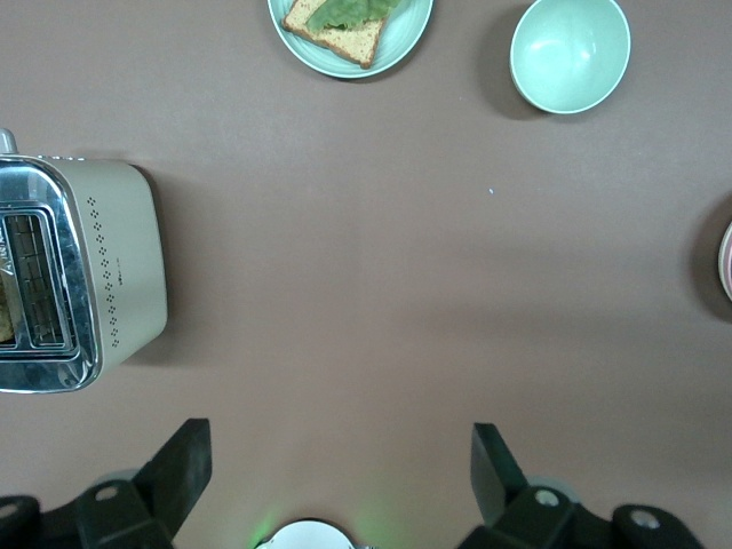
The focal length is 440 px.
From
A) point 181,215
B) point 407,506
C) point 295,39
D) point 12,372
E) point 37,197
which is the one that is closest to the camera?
point 37,197

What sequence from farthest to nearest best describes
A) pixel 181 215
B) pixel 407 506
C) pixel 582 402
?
pixel 407 506, pixel 582 402, pixel 181 215

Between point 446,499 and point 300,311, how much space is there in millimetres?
374

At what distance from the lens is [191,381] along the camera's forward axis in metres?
0.656

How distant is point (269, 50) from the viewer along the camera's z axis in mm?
554

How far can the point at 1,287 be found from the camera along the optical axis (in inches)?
17.80

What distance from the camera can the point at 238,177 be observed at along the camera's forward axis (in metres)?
0.590

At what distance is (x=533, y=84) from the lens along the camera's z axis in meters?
0.545

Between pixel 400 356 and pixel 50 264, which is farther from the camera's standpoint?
pixel 400 356

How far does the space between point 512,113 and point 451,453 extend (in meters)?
0.492

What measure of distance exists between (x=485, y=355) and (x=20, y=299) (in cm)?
56.5

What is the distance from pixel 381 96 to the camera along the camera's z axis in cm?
56.4

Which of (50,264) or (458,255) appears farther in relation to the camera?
(458,255)

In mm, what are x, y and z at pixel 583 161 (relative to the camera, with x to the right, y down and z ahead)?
(280, -154, 575)

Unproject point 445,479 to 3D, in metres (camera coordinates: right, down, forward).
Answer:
(0.117, 0.309, 0.681)

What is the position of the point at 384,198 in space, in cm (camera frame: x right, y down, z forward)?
(2.0, -10.8, 59.1)

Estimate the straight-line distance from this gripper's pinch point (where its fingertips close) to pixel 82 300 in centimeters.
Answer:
40.7

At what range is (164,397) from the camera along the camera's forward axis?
0.663 meters

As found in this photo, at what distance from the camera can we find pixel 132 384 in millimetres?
659

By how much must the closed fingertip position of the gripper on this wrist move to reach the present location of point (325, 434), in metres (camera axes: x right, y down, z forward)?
(-0.057, 0.172, 0.505)

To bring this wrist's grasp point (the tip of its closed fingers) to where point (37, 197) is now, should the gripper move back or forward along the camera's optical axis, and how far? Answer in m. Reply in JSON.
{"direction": "forward", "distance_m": 0.263}

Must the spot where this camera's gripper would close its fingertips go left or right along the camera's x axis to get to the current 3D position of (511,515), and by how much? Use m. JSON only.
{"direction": "right", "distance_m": 0.044}

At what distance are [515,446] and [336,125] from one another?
20.89 inches

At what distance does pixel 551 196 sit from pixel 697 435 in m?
0.427

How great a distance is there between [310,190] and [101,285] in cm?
27.1

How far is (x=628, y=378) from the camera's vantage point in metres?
0.638

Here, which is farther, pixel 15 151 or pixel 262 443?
pixel 262 443
